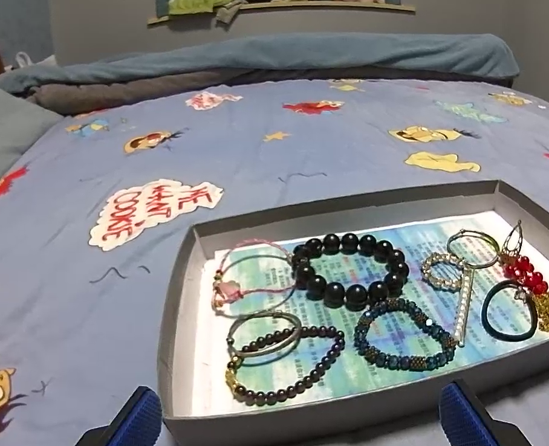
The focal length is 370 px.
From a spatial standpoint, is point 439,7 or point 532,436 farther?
point 439,7

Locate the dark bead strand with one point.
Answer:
[287, 366]

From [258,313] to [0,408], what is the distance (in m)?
0.199

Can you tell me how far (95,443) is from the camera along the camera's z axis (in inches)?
2.85

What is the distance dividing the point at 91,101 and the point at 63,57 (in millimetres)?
1398

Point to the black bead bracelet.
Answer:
[350, 269]

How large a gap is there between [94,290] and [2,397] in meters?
0.122

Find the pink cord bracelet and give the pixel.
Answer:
(242, 275)

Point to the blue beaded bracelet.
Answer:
(405,336)

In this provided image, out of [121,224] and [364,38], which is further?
[364,38]

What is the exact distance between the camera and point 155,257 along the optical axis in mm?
323

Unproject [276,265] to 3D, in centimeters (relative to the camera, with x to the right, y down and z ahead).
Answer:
(0.2, 3.3, 29.2)

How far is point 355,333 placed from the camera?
0.707 ft

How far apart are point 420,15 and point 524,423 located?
2513mm

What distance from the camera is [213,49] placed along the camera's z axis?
109.8 centimetres

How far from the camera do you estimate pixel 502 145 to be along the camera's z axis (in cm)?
51.5

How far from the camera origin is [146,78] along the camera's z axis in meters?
1.073

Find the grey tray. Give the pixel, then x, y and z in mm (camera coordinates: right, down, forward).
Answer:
[302,420], at (12, 86, 147)

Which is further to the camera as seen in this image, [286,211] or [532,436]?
[286,211]

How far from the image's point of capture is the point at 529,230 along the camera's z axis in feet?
0.898

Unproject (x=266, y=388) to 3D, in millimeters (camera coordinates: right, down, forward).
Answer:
(-5, 89, 188)

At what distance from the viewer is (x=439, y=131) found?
23.09 inches
